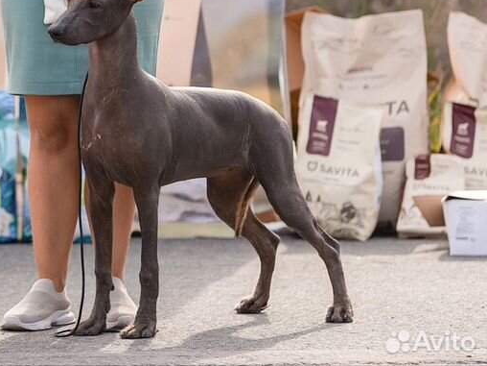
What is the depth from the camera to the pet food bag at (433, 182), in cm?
1083.6
